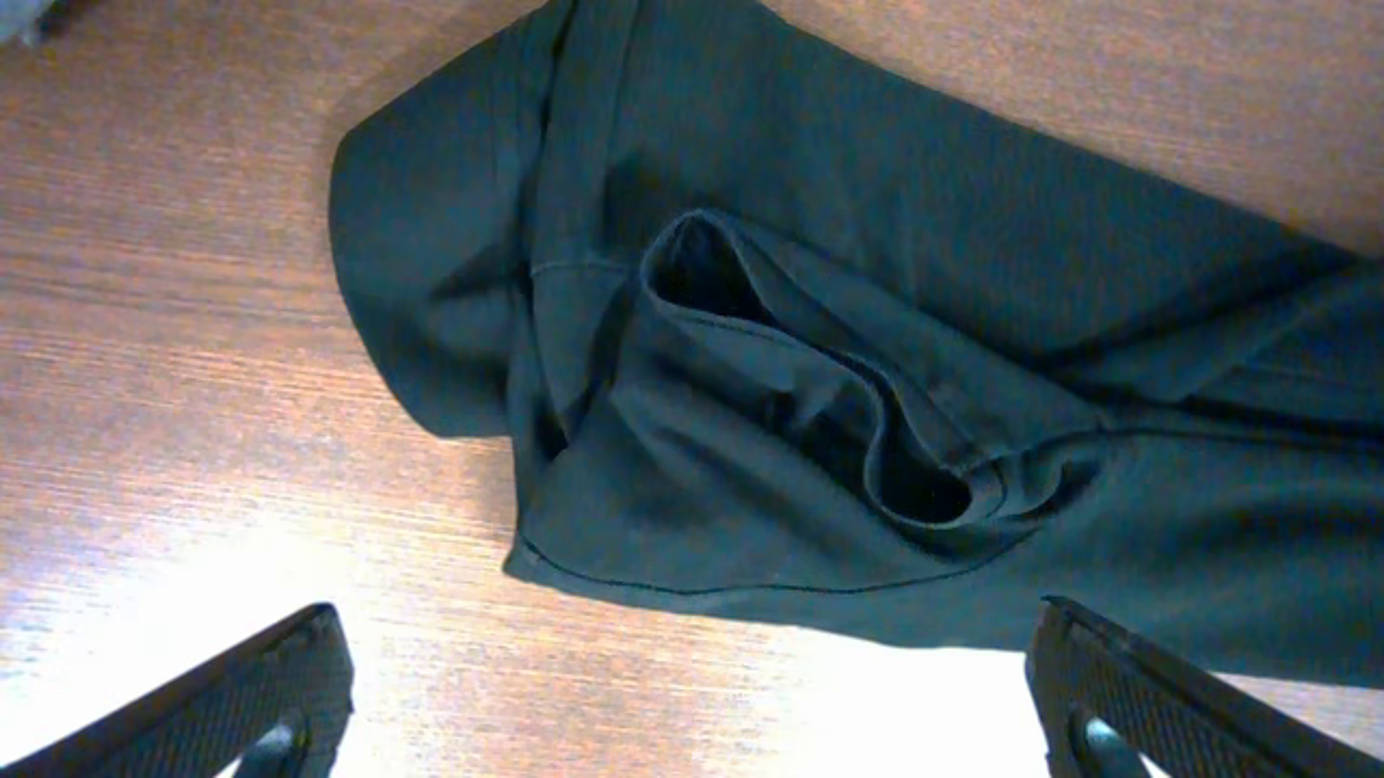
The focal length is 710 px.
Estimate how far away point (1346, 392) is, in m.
0.252
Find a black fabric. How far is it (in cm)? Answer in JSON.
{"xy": [911, 377], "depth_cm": 23.8}
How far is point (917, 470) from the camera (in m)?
0.241
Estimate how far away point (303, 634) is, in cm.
8.5
